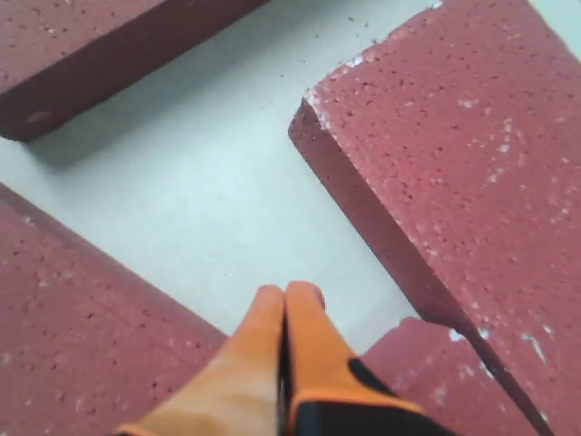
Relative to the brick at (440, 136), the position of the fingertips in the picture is lower.
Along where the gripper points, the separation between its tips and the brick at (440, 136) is 8.1 cm.
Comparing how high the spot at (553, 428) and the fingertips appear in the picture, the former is lower.
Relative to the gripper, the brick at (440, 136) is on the right.
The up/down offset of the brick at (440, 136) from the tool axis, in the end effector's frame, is 3.1 cm up.
